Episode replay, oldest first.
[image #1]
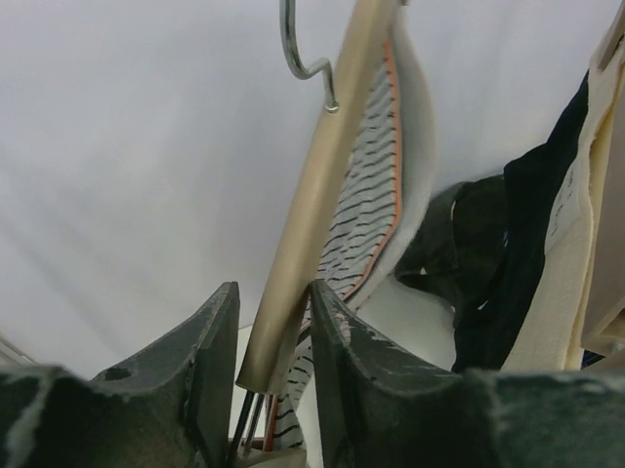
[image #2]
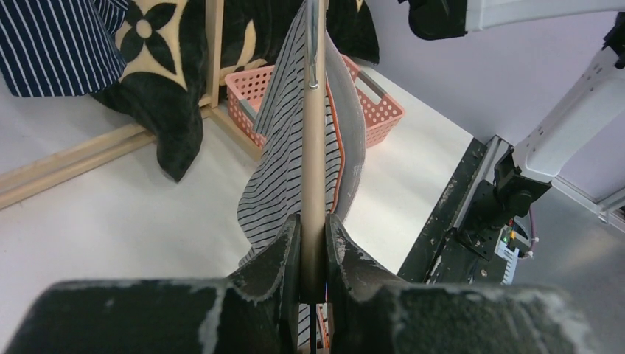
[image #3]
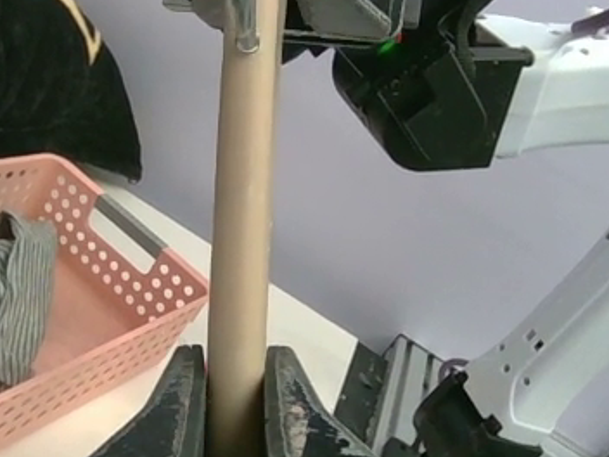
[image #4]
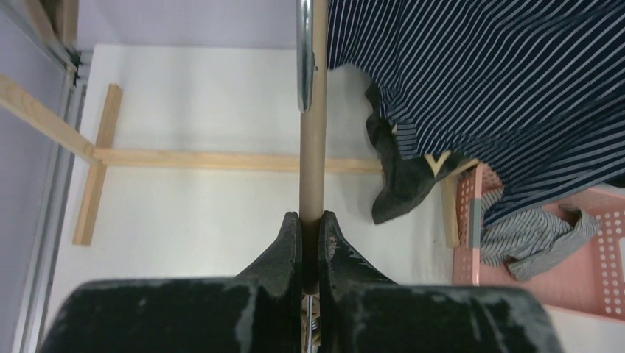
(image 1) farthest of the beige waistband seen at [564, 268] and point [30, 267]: point [30, 267]
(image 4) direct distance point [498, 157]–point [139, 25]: 59.8 centimeters
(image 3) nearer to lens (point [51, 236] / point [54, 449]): point [54, 449]
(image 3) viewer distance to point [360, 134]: 84.6 centimeters
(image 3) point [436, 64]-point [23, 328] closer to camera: point [436, 64]
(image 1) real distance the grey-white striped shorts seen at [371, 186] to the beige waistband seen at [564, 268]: 7.4 centimeters
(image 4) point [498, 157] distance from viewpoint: 31.2 centimeters
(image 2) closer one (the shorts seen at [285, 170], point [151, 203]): the shorts seen at [285, 170]
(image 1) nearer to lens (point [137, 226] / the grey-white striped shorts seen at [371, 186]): the grey-white striped shorts seen at [371, 186]
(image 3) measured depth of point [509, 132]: 37.5 centimeters
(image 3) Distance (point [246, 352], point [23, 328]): 45.9 centimeters
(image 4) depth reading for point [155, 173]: 52.3 centimeters
